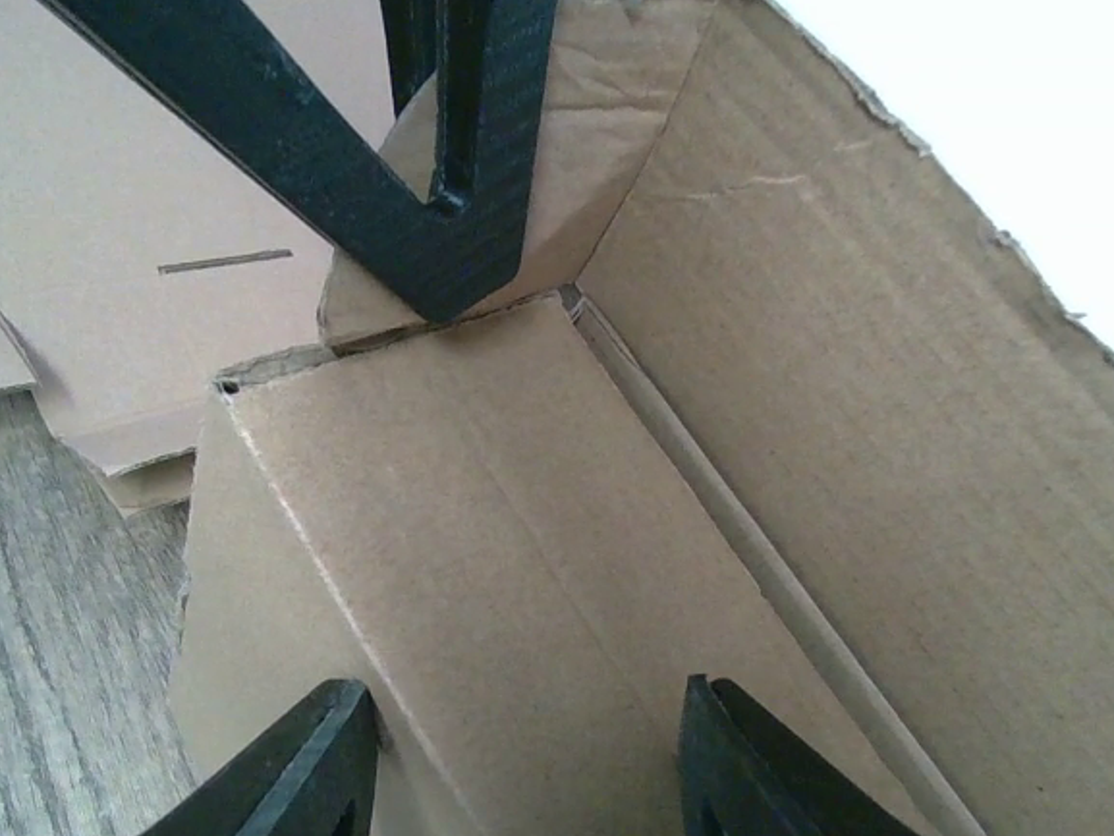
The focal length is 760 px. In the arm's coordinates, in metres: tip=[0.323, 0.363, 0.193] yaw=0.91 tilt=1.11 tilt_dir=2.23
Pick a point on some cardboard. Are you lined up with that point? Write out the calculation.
Cardboard: pixel (528, 634)
Going straight down, the gripper lands at: (526, 723)
Error right in the image ≈ -0.004 m
Error up in the image ≈ 0.008 m
Image right, in the arm's axes = (cos(yaw), sin(yaw)) = (cos(0.91), sin(0.91)) = (0.614, 0.790)
Image up, in the arm's axes = (-sin(yaw), cos(yaw)) = (-0.790, 0.614)
Move = error right · image right + error up · image up = -0.004 · (0.614, 0.790) + 0.008 · (-0.790, 0.614) = (-0.009, 0.002) m
Target = tip + move = (0.323, 0.363) + (-0.009, 0.002) = (0.314, 0.365) m
Length of the move = √((-0.009)² + 0.002²) = 0.009 m
Lined up (within 0.02 m)? 0.009 < 0.02, so yes
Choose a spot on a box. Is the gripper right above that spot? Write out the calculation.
Box: pixel (840, 489)
Going straight down, the gripper lands at: (526, 723)
Error right in the image ≈ 0.027 m
Error up in the image ≈ 0.024 m
Image right, in the arm's axes = (cos(yaw), sin(yaw)) = (cos(0.91), sin(0.91)) = (0.614, 0.790)
Image up, in the arm's axes = (-sin(yaw), cos(yaw)) = (-0.790, 0.614)
Move = error right · image right + error up · image up = 0.027 · (0.614, 0.790) + 0.024 · (-0.790, 0.614) = (-0.002, 0.036) m
Target = tip + move = (0.323, 0.363) + (-0.002, 0.036) = (0.321, 0.399) m
Length of the move = √((-0.002)² + 0.036²) = 0.036 m
Lined up (within 0.02 m)? 0.036 ≥ 0.02, so no
